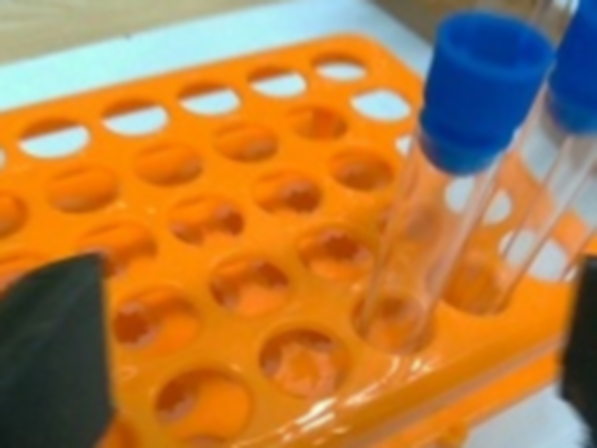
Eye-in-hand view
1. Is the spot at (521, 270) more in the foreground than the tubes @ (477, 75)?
No.
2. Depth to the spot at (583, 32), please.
Approx. 10.4 centimetres.
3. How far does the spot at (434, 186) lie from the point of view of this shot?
Approx. 10.8 centimetres.
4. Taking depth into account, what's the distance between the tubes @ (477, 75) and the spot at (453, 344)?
Approx. 6.9 centimetres.
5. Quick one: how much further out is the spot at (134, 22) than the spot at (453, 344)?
Approx. 21.6 centimetres.
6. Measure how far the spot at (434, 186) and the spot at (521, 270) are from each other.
Approx. 4.8 centimetres.
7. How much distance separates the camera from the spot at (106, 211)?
Approx. 15.8 centimetres.
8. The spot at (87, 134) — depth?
Approx. 18.0 centimetres.
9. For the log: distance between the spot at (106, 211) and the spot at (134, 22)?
Approx. 22.7 centimetres.
